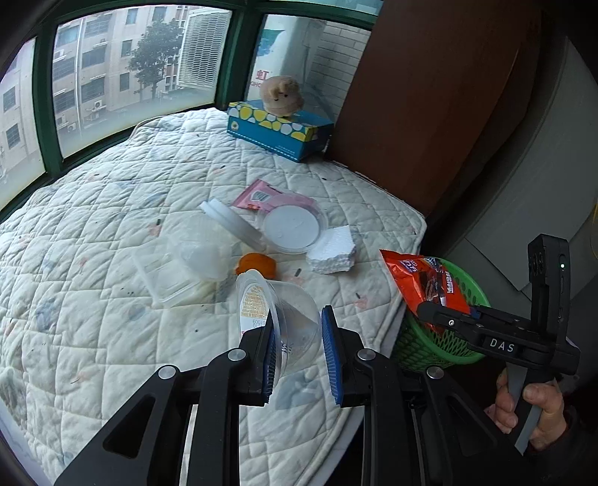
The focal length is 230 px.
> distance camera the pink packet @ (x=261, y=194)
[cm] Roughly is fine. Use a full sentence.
The pink packet @ (x=261, y=194) sits 35 centimetres from the camera.
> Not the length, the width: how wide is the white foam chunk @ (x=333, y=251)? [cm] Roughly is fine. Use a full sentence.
The span of the white foam chunk @ (x=333, y=251) from edge to edge is 6 centimetres.
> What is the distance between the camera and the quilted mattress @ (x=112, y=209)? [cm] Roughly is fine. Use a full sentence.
From the lens, the quilted mattress @ (x=112, y=209) is about 29 centimetres away.
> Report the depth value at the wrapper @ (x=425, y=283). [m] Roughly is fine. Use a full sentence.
Looking through the camera, the wrapper @ (x=425, y=283) is about 0.20 metres away.
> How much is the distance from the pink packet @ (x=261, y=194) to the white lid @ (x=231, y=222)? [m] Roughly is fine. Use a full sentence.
distance from the pink packet @ (x=261, y=194) to the white lid @ (x=231, y=222) is roughly 0.14 metres
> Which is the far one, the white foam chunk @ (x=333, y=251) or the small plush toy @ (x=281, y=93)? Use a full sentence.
Of the white foam chunk @ (x=333, y=251) and the small plush toy @ (x=281, y=93), the one farther from the camera is the small plush toy.
